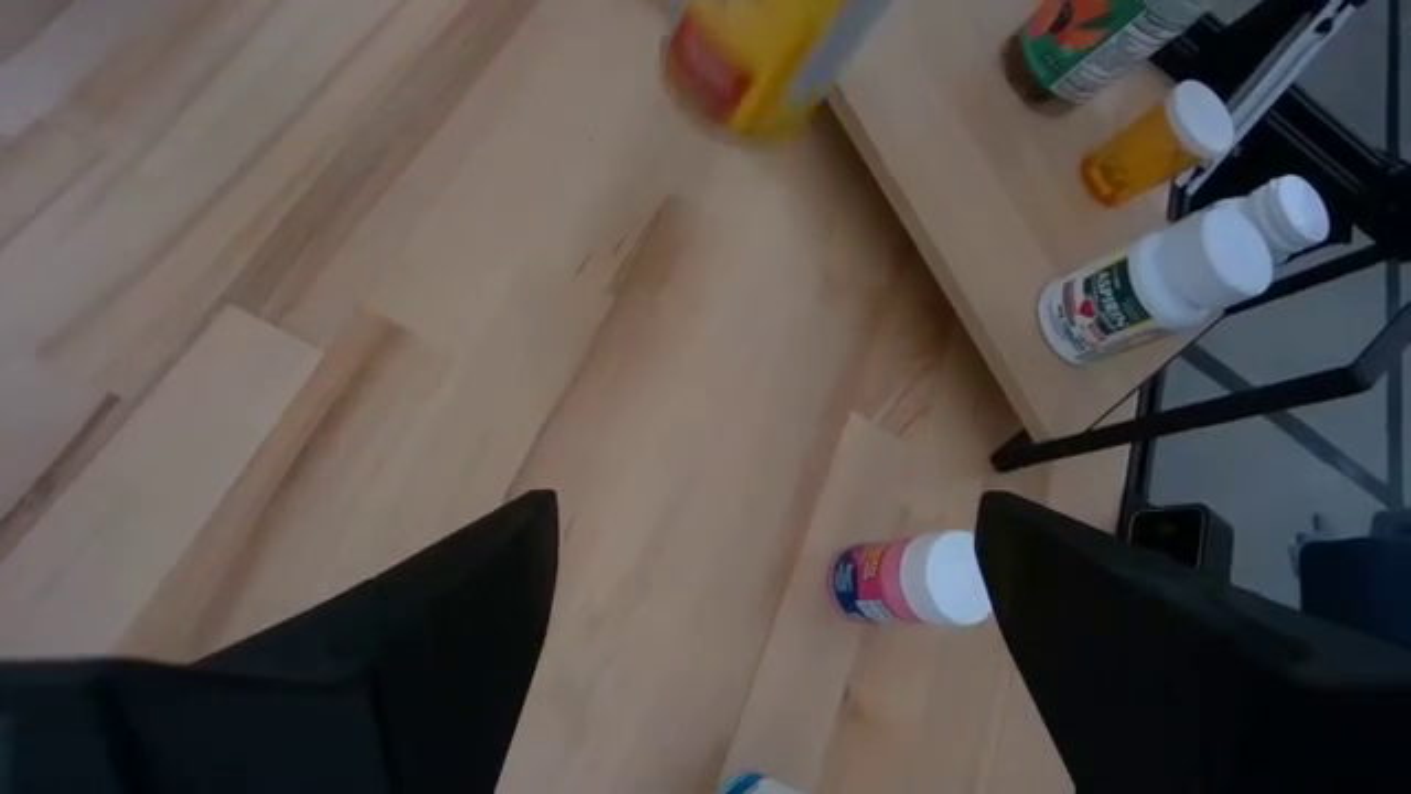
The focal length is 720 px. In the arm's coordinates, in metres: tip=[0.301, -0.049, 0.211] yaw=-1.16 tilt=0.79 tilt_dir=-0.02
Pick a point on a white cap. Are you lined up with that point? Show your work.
White cap: at (1198, 113)
Spot straight below the gripper: (533, 615)
Offset right in the picture ≈ 0.315 m
Offset up in the picture ≈ 0.264 m
Picture right, in the arm's axes = (cos(yaw), sin(yaw)) = (cos(-1.16), sin(-1.16)) = (0.399, -0.917)
Picture up, in the arm's axes = (-sin(yaw), cos(yaw)) = (0.917, 0.399)
Move = offset right × picture right + offset up × picture up = 0.315 × (0.399, -0.917) + 0.264 × (0.917, 0.399) = (0.368, -0.184) m
Goal = tip + move = (0.301, -0.049) + (0.368, -0.184) = (0.669, -0.233) m
Length of the move = √(0.368² + (-0.184)²) = 0.411 m
Lined up (within 0.02 m)? 0.411 ≥ 0.02, so no
